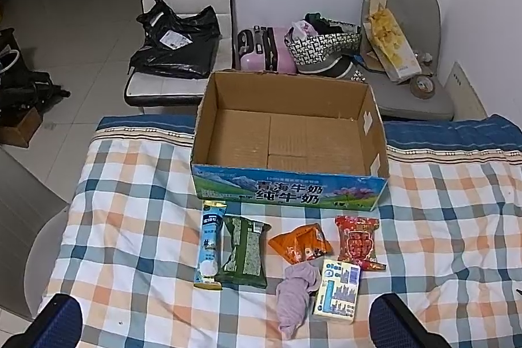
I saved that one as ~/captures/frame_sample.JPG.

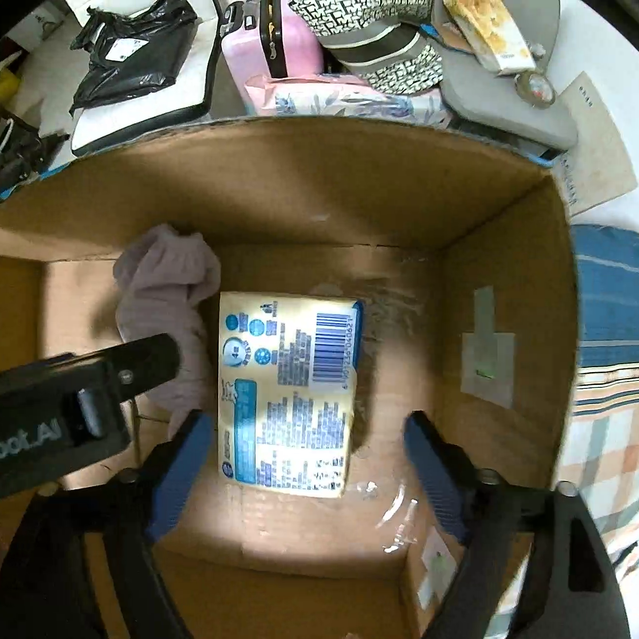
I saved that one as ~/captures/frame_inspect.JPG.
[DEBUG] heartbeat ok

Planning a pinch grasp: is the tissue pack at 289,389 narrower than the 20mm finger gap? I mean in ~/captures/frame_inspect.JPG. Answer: no
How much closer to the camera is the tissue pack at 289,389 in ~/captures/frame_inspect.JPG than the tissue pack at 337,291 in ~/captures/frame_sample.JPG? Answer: 376mm
